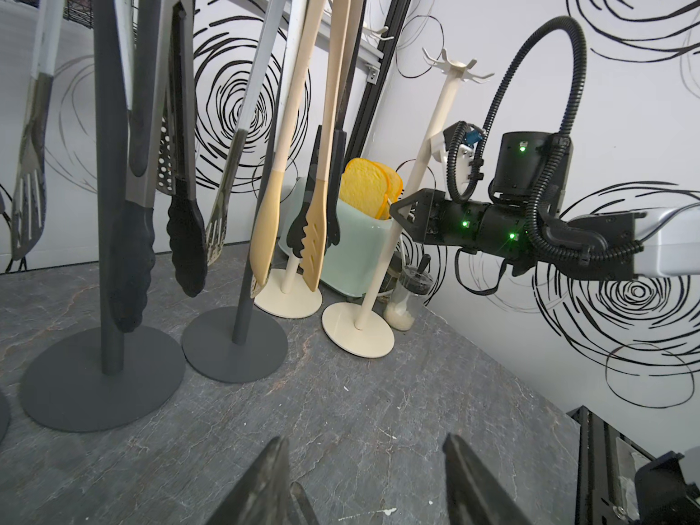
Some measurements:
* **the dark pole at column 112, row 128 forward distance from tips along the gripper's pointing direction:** 17.9 cm
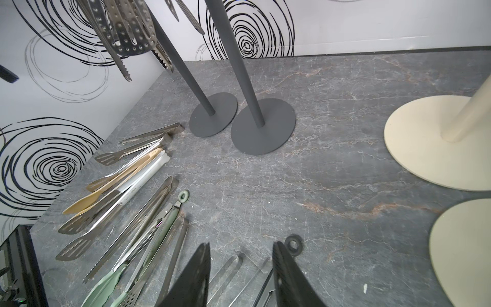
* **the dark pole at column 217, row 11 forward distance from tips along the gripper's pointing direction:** 18.8 cm
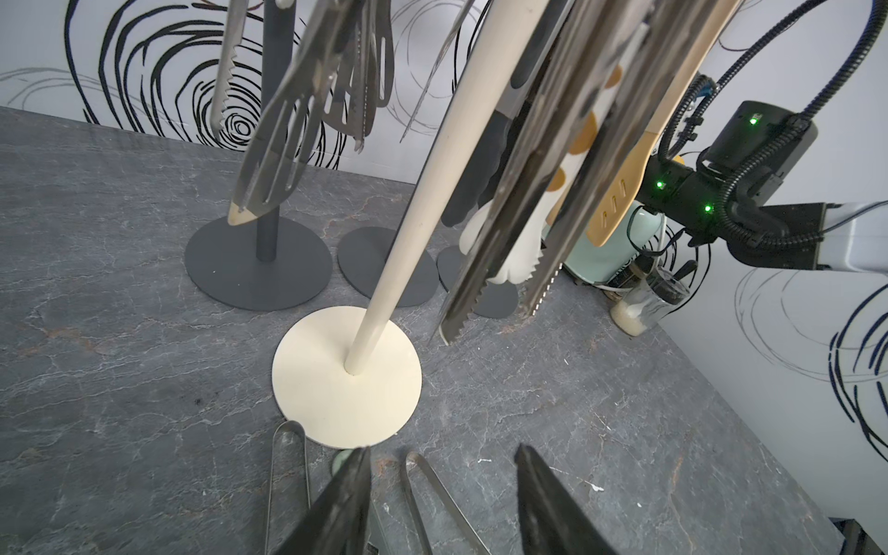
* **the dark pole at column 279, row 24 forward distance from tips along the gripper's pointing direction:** 19.3 cm
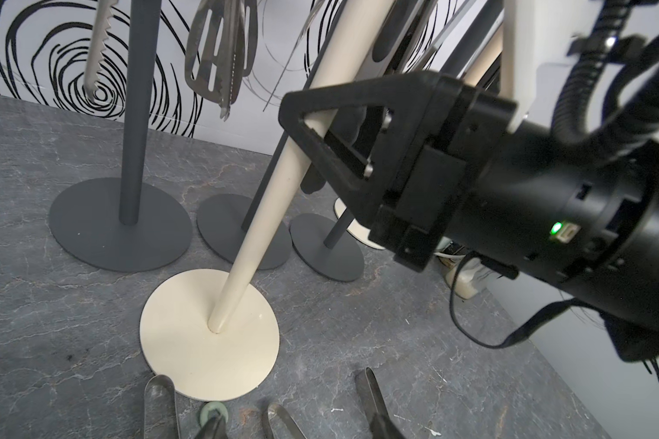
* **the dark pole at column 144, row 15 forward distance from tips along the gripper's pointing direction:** 19.2 cm
